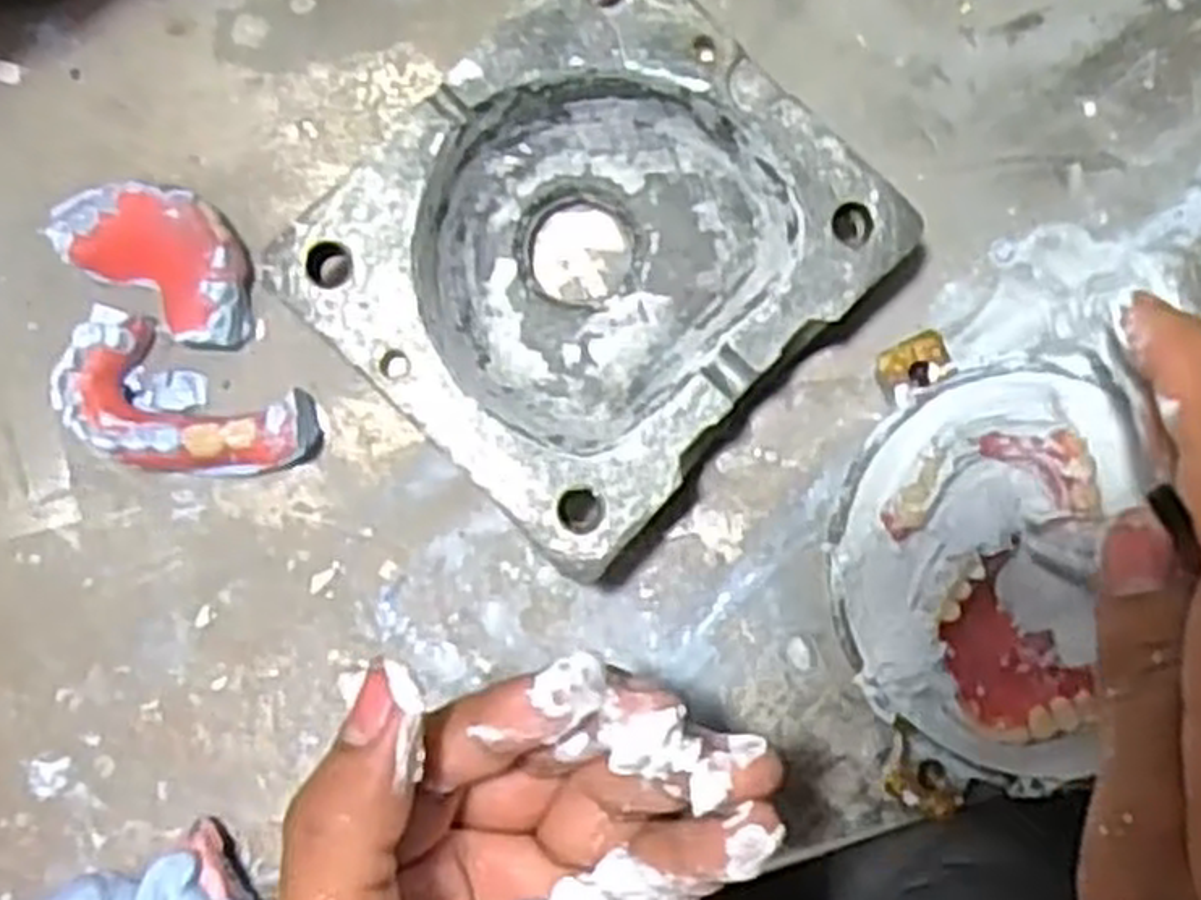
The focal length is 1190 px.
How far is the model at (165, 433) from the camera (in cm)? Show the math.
Edge pixels: (70, 338), (317, 454)
Physical size ≈ 7.4 cm
Size in pixels = √((317 - 70)² + (454 - 338)²) = 273 px
Depth = focal length × physical size / size in pixels = 1190 × 7.4 / 273 = 32.3 cm
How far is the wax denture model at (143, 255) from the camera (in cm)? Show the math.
Edge pixels: (64, 201), (253, 335)
Physical size ≈ 6.4 cm
Size in pixels = √((253 - 64)² + (335 - 201)²) = 232 px
Depth = focal length × physical size / size in pixels = 1190 × 6.4 / 232 = 32.8 cm
